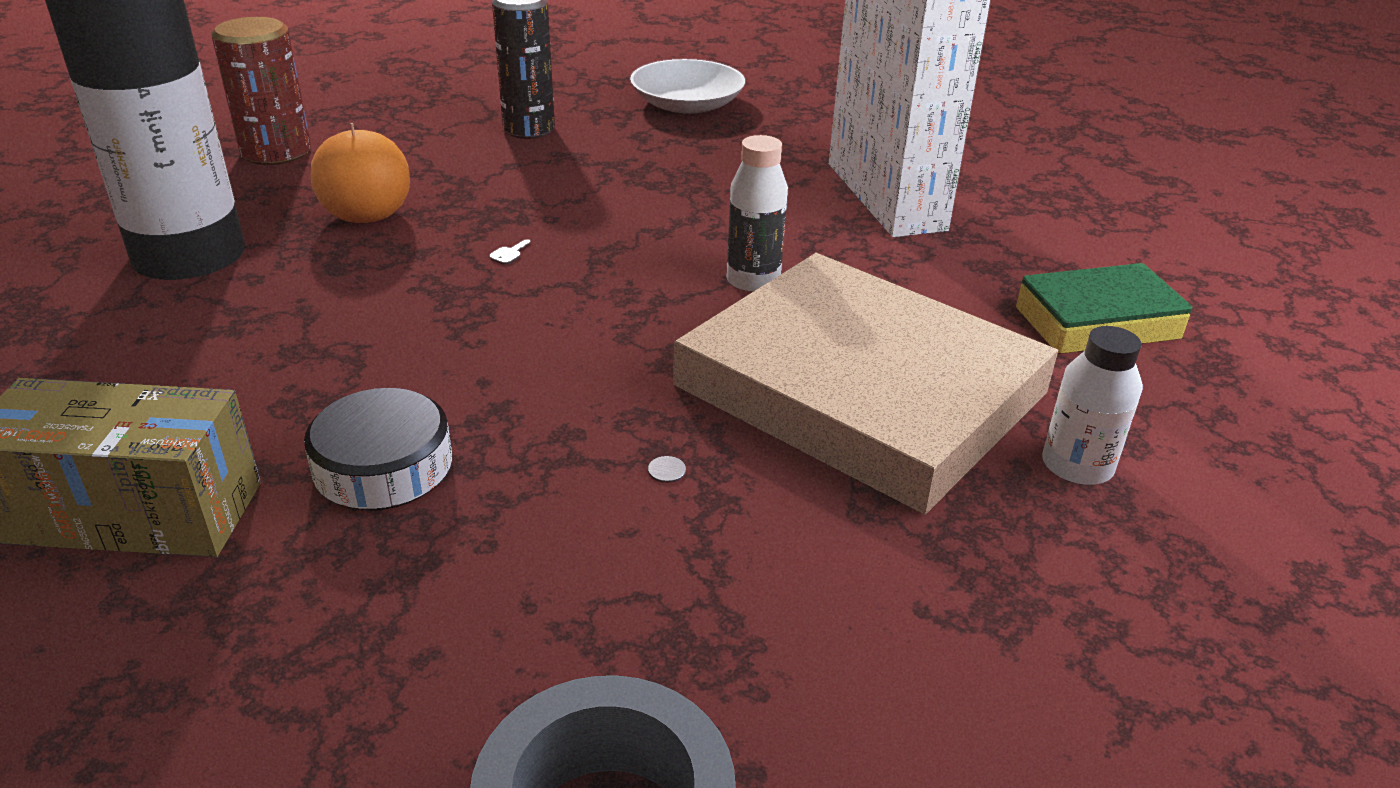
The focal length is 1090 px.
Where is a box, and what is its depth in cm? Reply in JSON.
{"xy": [866, 376], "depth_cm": 71.2}
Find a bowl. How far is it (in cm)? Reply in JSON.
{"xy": [687, 84], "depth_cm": 121.6}
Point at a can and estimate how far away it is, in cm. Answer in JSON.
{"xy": [524, 67], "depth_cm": 105.3}
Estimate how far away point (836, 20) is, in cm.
143.6
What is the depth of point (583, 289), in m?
0.86
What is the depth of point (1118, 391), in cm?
64.8
